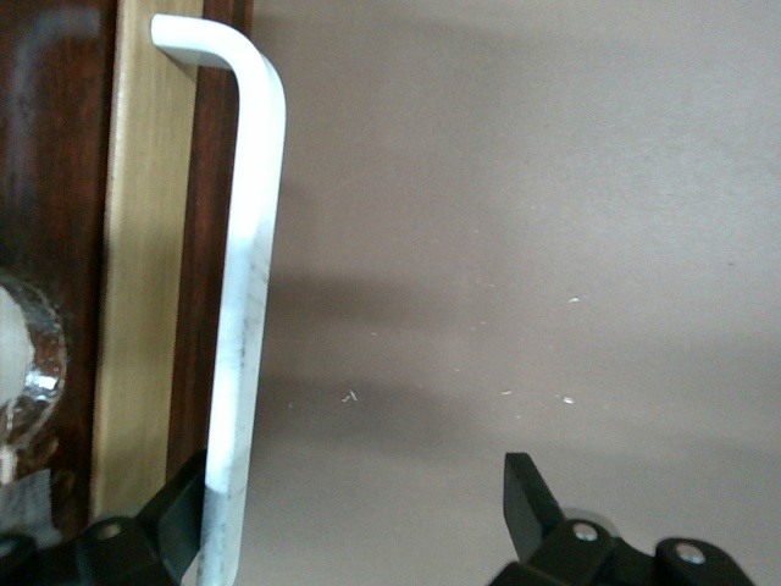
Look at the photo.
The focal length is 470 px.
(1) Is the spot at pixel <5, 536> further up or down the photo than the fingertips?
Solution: down
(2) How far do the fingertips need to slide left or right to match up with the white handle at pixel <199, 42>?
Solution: 0.040 m to the left
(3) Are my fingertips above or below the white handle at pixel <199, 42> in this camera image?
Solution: below
